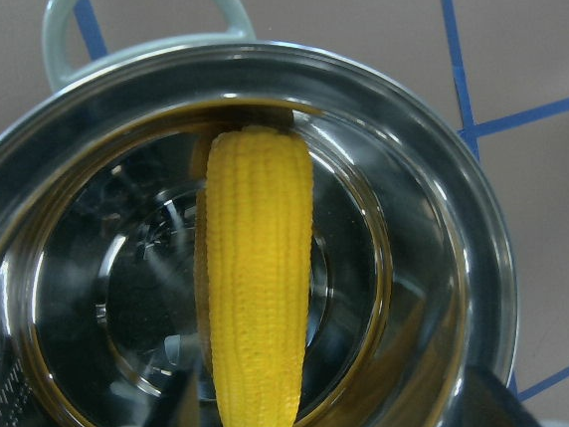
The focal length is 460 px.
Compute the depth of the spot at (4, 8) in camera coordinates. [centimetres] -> 24.5 centimetres
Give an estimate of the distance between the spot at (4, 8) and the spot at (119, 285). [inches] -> 6.3 inches
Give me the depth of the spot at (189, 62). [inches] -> 6.0 inches
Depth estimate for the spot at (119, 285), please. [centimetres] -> 25.8 centimetres
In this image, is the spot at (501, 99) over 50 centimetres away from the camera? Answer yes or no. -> No
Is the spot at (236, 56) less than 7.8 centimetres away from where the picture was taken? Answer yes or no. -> No
